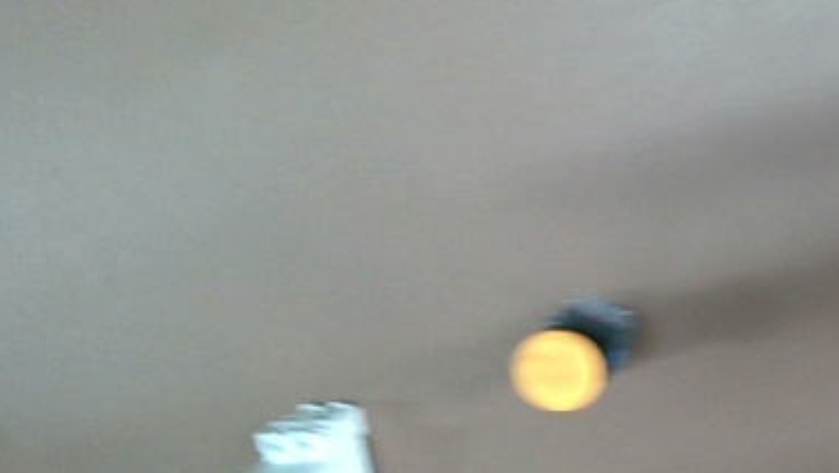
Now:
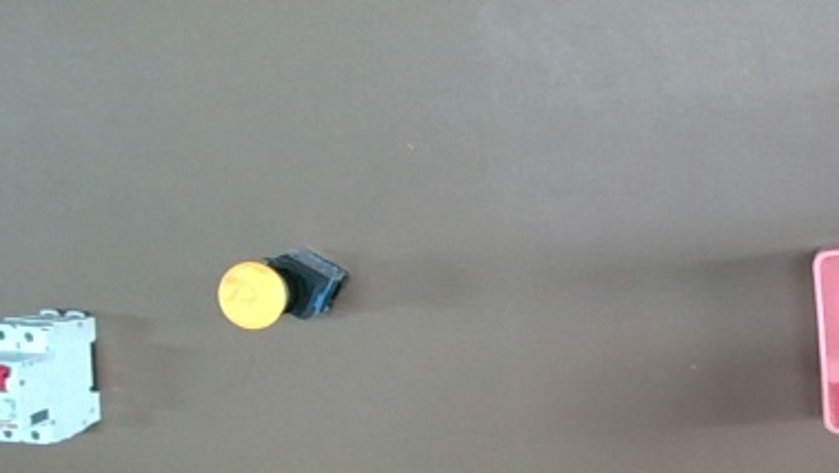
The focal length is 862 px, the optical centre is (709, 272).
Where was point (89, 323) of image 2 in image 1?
[359, 415]
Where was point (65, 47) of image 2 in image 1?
[275, 108]
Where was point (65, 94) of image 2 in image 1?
[285, 162]
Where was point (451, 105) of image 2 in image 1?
[734, 92]
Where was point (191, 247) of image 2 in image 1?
[453, 313]
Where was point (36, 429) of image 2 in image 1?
out of view
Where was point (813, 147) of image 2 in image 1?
out of view
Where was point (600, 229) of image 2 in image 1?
out of view
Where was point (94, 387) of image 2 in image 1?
out of view
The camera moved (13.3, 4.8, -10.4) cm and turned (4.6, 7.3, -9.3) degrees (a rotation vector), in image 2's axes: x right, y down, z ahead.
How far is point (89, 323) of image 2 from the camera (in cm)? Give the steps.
Match in image 1: (359, 415)
Lens distortion: small
With the camera's turn undone = (359, 415) rotated by (-4.6, -7.3, 9.3) degrees = (191, 426)
Shift in y = 426 - 323 = 103 px
Pixels from centre = 426 - 272 = 154 px
Depth = (focal length * move down - pixels from centre * move ahead) / shift = (862 * 4.8 - 154 * (-10.4)) / 103 = (4137.6 - (-1601.6)) / 103 = 5739.2 / 103 = 55.7 cm
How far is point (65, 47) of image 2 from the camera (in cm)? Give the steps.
Match in image 1: (275, 108)
Lens distortion: too large to triangulate
Depth by eye ≈ 54.4 cm
